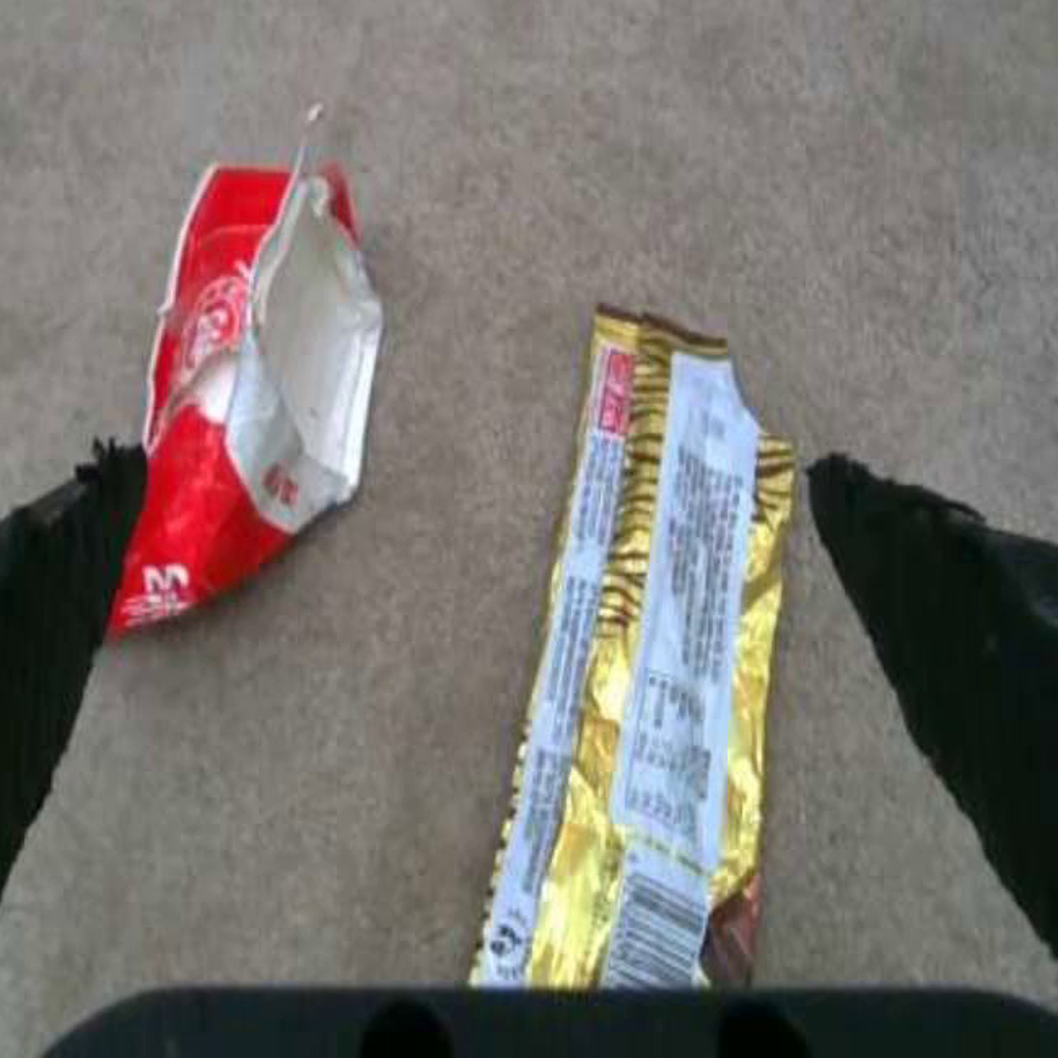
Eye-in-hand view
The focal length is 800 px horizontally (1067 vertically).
The z-distance from the camera to the gold-brown bar wrapper seen at (580, 892) is 8.7 in.
To grasp the red-and-white snack packet, the gripper must open about 3.4 in.
From where the picture was taken, the red-and-white snack packet is about 10.1 in away.
